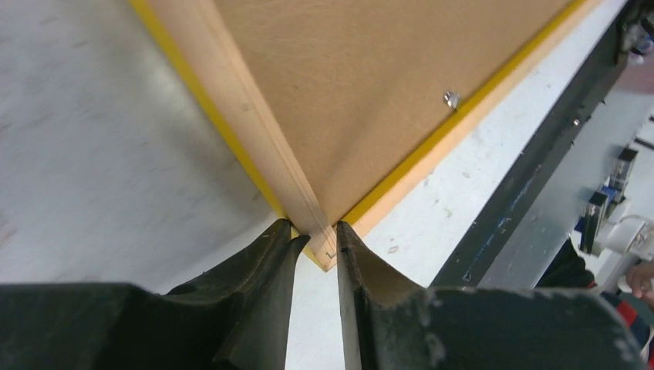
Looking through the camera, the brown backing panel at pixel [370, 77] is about 6.2 in away.
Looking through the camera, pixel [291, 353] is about 8.7 in away.
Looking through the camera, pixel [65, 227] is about 4.1 in away.
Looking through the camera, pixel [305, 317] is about 8.5 in away.
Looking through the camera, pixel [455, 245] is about 13.0 in away.
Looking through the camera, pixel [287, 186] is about 5.2 in away.
